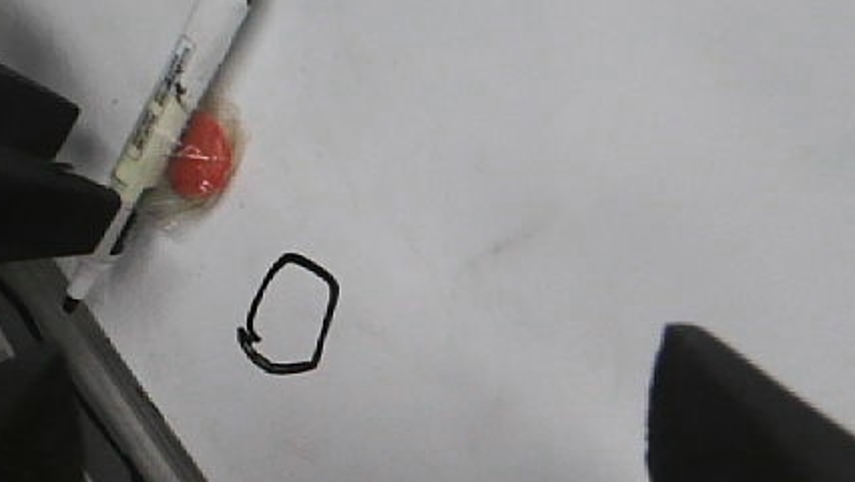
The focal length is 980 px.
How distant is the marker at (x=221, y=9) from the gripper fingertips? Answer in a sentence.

From the fingertips, the distance to the marker comes to 19.8 cm.

